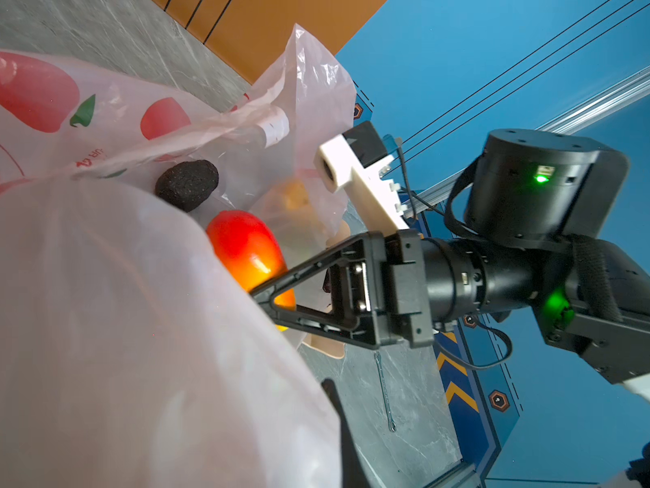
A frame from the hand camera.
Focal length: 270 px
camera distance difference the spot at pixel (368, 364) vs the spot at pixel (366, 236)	14 in
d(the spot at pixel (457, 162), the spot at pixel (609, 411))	27 in
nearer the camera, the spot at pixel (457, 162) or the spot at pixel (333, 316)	The spot at pixel (333, 316)
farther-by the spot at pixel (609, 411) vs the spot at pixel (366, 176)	16 in
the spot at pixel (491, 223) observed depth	7 in
